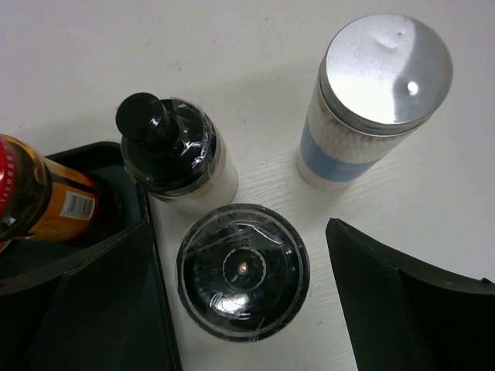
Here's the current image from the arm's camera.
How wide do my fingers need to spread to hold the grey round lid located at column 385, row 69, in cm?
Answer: About 5.8 cm
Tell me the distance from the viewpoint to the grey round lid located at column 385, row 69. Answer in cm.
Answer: About 13.6 cm
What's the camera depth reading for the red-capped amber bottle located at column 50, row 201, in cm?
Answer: About 19.1 cm
